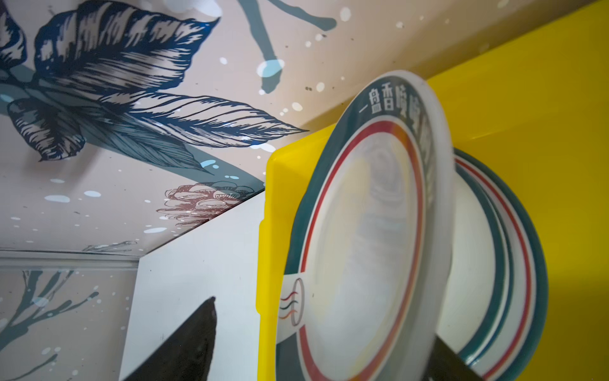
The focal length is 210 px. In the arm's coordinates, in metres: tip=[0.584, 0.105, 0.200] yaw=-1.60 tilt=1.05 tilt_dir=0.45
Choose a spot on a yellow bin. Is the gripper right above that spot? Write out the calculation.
Yellow bin: pixel (538, 74)
Going straight down, the gripper lands at: (387, 298)
Gap right in the image ≈ 0.128 m
Gap up in the image ≈ 0.131 m
Image right, in the arm's axes = (cos(yaw), sin(yaw)) = (cos(-1.60), sin(-1.60)) = (-0.029, -1.000)
Image up, in the arm's axes = (-sin(yaw), cos(yaw)) = (1.000, -0.029)
Move = gap right × image right + gap up × image up = 0.128 × (-0.029, -1.000) + 0.131 × (1.000, -0.029) = (0.127, -0.132) m
New position = tip + move = (0.584, 0.105) + (0.127, -0.132) = (0.711, -0.027) m
Length of the move = √(0.127² + (-0.132)²) = 0.183 m
Lined up (within 0.02 m)? 0.183 ≥ 0.02, so no
